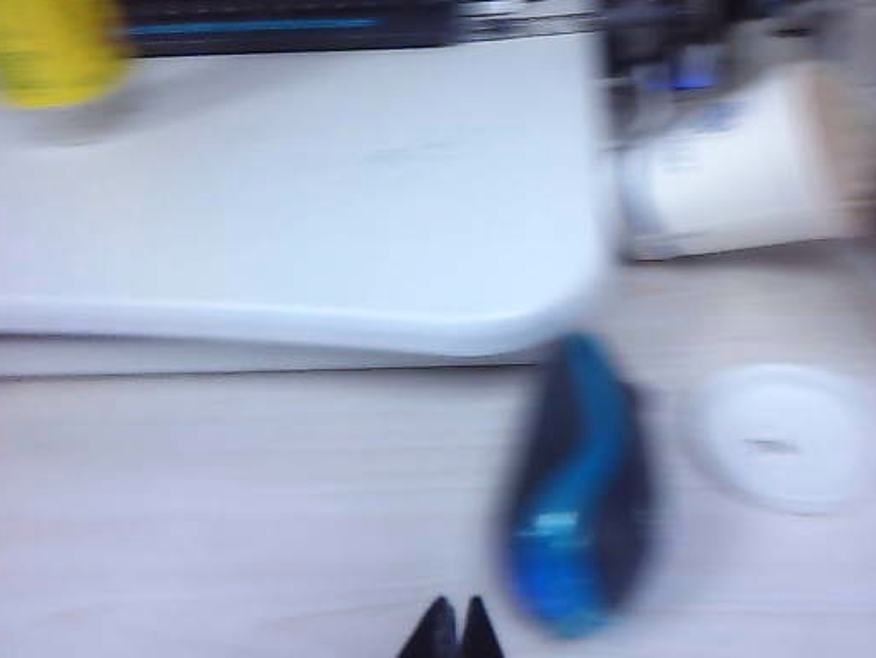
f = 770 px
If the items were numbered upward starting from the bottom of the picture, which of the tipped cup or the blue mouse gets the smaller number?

the blue mouse

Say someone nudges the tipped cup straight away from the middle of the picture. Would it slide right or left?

right

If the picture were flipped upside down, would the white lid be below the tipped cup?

no

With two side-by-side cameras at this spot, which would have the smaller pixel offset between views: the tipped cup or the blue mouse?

the tipped cup

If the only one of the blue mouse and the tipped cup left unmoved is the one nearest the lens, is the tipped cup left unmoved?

no

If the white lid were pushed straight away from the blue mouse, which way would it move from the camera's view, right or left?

right

